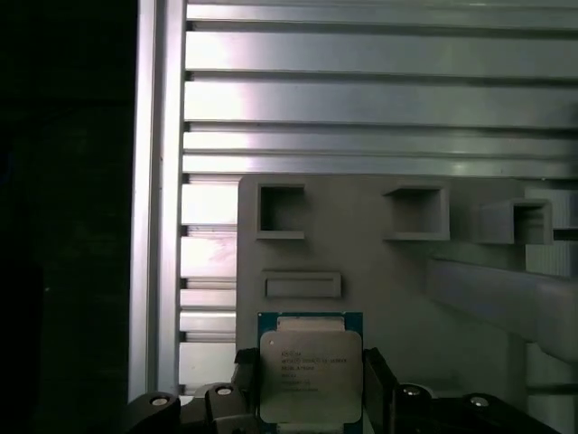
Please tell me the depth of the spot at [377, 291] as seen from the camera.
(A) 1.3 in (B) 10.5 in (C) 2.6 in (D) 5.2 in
(B) 10.5 in
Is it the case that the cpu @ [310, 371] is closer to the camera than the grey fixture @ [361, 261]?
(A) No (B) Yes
(B) Yes
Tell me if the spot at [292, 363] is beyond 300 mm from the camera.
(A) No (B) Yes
(A) No
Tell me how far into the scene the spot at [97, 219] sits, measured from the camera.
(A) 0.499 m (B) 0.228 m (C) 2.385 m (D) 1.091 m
(D) 1.091 m
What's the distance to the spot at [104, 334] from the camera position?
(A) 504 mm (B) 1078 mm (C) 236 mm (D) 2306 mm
(B) 1078 mm
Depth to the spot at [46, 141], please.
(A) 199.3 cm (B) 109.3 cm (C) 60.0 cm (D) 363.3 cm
(B) 109.3 cm
